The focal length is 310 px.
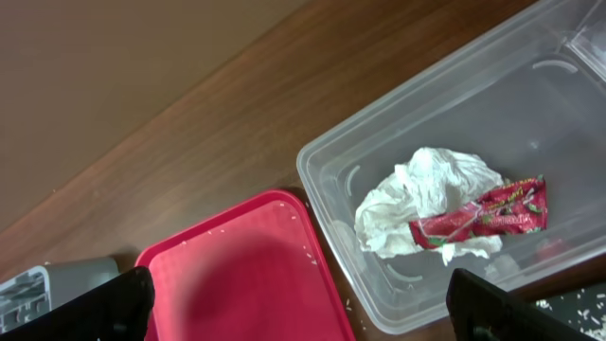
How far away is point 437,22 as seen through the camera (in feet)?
1.271

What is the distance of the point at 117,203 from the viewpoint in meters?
0.526

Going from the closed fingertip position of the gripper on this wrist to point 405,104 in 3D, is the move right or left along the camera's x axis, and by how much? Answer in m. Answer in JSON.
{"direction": "right", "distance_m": 0.107}

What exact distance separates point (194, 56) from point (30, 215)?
48.4 centimetres

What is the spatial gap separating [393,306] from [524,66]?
30.1cm

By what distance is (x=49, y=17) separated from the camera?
32.4cm

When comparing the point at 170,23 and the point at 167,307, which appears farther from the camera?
the point at 167,307

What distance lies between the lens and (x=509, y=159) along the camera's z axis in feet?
1.075

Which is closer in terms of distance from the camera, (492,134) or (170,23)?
(492,134)

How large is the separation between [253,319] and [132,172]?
32.4 centimetres

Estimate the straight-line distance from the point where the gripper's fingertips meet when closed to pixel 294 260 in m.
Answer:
0.309

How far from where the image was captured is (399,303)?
0.336 metres

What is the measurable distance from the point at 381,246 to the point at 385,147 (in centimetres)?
11.9

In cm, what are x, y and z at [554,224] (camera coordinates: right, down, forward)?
(25.4, 5.5, 30.4)

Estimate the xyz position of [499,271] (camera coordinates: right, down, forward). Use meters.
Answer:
(0.201, 0.103, 0.307)

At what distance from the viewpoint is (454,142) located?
0.350 meters

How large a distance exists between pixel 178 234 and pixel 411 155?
0.341 meters

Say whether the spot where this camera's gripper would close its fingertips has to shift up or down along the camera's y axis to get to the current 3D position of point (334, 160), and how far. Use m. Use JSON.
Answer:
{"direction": "up", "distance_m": 0.046}

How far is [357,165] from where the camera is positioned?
1.261 ft

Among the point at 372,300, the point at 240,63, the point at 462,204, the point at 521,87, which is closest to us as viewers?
the point at 372,300

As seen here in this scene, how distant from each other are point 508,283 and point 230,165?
1.179 feet

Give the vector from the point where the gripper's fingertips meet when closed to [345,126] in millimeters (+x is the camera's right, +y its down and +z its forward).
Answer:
(44, -76, 202)

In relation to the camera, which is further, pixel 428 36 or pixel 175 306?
pixel 175 306

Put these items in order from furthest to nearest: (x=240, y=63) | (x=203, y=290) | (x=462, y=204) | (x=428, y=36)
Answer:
1. (x=240, y=63)
2. (x=203, y=290)
3. (x=428, y=36)
4. (x=462, y=204)

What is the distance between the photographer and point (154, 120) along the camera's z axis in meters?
0.532

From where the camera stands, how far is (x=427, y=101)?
339 mm

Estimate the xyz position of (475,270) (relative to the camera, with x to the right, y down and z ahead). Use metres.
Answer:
(0.184, 0.106, 0.319)
